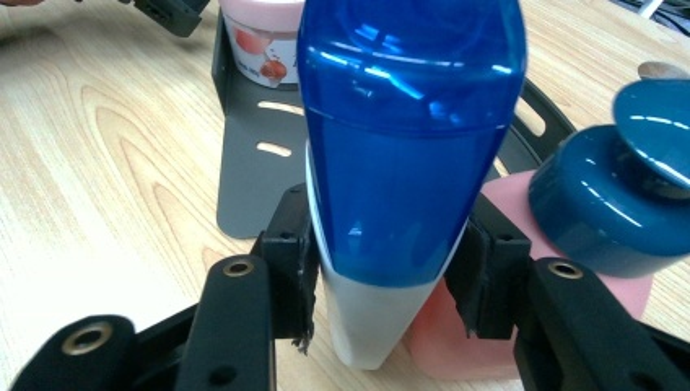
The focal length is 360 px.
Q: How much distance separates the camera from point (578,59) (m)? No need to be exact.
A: 0.32
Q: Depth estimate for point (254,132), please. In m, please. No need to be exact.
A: 0.25
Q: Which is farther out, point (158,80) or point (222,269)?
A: point (158,80)
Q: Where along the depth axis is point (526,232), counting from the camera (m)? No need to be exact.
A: 0.08
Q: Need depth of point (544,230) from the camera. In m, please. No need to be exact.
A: 0.08
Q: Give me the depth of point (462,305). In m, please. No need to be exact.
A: 0.09
